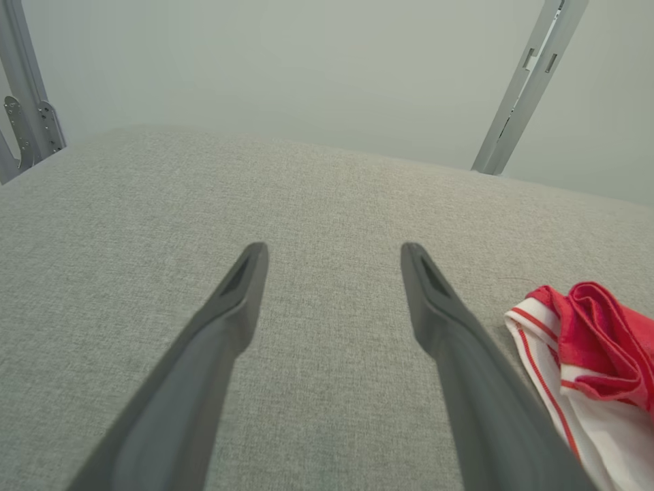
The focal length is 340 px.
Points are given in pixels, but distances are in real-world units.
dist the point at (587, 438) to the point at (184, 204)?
approx. 12.4 in
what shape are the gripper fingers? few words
long, tapering, with narrow rounded tips
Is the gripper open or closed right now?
The gripper is open.
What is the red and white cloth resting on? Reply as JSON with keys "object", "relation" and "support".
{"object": "red and white cloth", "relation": "on", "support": "grey fabric-covered surface"}
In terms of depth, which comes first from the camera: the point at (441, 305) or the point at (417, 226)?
the point at (441, 305)
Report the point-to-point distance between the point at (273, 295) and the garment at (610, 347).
approx. 7.5 in
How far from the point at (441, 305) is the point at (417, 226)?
approx. 9.1 in
